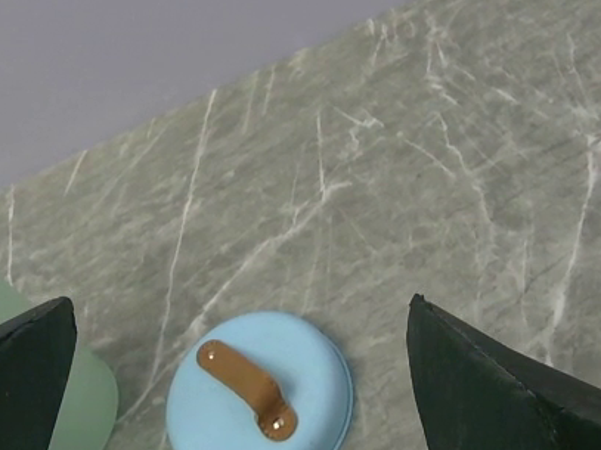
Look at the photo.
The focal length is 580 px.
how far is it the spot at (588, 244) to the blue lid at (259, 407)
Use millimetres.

203

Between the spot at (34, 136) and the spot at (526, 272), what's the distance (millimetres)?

477

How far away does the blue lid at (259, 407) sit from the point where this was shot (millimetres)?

294

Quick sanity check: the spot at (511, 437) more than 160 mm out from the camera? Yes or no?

no

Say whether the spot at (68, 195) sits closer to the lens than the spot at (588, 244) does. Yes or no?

no

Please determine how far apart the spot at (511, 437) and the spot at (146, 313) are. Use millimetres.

360

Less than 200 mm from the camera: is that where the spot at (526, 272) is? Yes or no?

no

